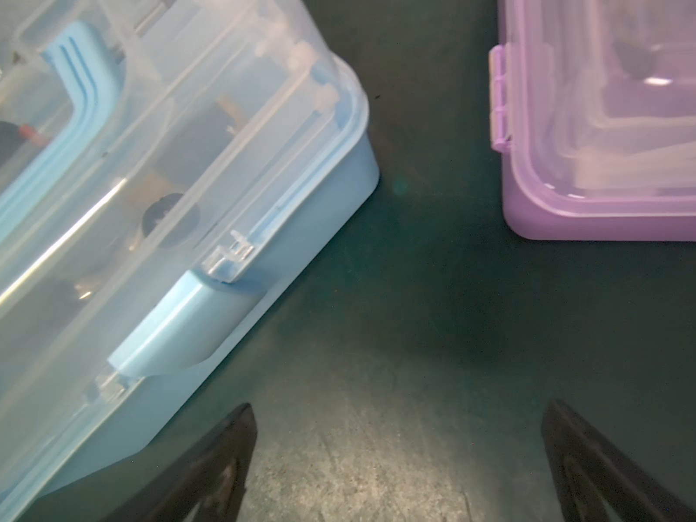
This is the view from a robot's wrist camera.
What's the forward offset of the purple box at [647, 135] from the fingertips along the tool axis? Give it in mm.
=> Roughly 52 millimetres ahead of the tips.
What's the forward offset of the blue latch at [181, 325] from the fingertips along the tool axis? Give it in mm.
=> Roughly 39 millimetres ahead of the tips.
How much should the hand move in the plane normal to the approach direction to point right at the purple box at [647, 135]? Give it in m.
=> You'd move 0.093 metres right and 0.078 metres up.
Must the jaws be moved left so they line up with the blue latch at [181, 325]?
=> Yes
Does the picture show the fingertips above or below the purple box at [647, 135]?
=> The fingertips appear below the purple box at [647, 135] in the picture.
